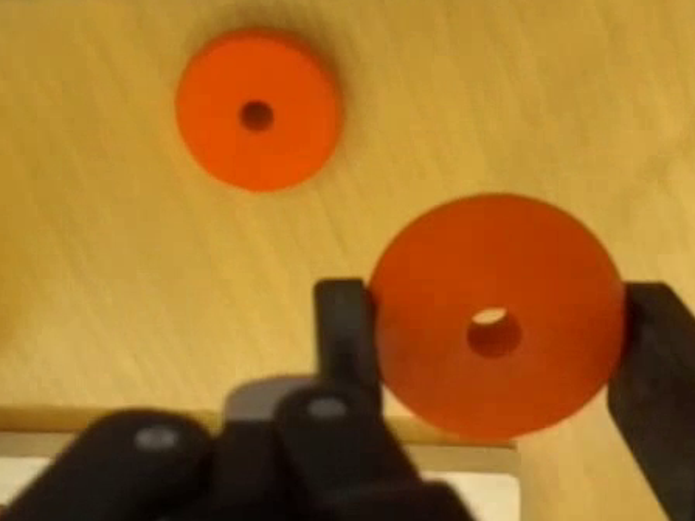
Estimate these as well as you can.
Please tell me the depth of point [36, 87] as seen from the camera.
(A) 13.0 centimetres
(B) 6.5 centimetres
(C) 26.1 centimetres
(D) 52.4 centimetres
C
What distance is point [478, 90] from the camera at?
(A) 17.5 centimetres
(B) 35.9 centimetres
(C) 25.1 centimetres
C
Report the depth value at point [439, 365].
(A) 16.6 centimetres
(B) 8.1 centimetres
A
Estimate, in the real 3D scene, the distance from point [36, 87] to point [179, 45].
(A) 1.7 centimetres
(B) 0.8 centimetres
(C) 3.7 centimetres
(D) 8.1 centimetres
C
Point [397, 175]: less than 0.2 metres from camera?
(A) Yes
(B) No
B
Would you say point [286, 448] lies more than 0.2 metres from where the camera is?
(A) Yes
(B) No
B
